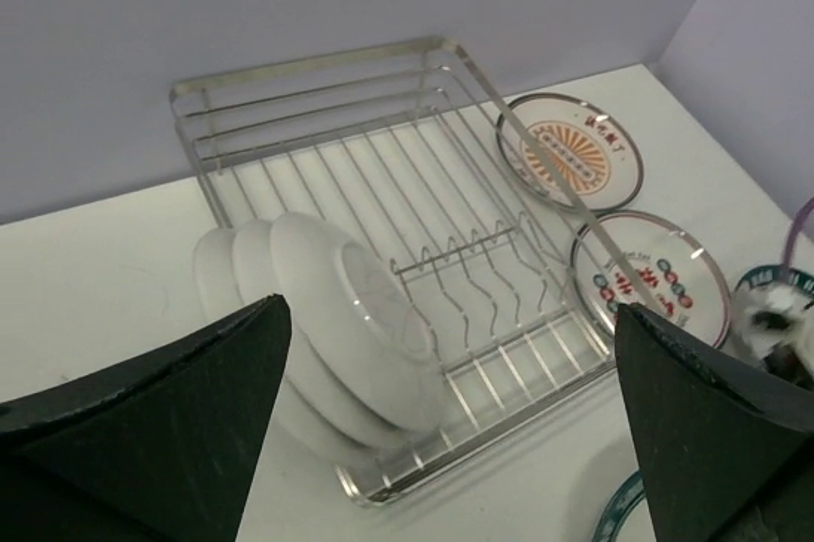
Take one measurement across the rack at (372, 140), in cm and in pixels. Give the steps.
Physical span ~ 39.7 cm
Opposite edges: (329, 56), (509, 434)
Span in the image = sqrt((509 - 329)**2 + (434 - 56)**2) = 419 px
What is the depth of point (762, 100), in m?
0.831
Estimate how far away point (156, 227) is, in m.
0.545
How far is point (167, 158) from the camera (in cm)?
55.3
